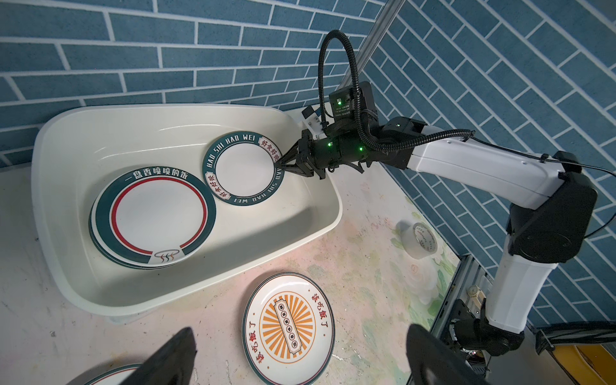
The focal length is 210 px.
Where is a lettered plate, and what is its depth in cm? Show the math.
Pixel: (152, 214)
Opposite edges: (152, 166), (152, 268)
Size in the image = 268 - 166 = 102 px
Physical size: about 18.0 cm
Depth = focal length * physical size / size in the image = 210 * 18.0 / 102 = 37.1 cm
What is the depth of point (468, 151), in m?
0.303
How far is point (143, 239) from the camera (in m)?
0.356
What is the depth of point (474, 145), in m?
0.303
